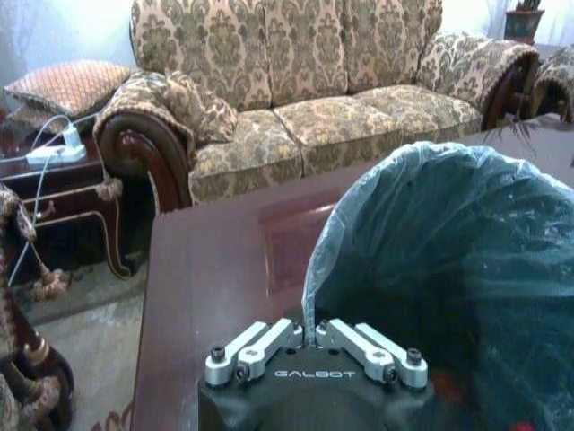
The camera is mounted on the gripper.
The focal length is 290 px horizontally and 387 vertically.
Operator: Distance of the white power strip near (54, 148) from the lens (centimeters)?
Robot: Seen from the camera, the white power strip near (54, 148) lies at a depth of 123.7 cm.
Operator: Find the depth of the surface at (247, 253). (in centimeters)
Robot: The camera sees the surface at (247, 253) at a depth of 74.5 cm.
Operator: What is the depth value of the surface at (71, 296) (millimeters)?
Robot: The surface at (71, 296) has a depth from the camera of 1411 mm.
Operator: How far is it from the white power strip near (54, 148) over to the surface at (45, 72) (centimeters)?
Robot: The white power strip near (54, 148) and the surface at (45, 72) are 47.0 cm apart.
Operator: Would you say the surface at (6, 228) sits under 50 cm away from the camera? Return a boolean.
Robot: False
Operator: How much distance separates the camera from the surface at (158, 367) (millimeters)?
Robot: The surface at (158, 367) has a depth from the camera of 528 mm.
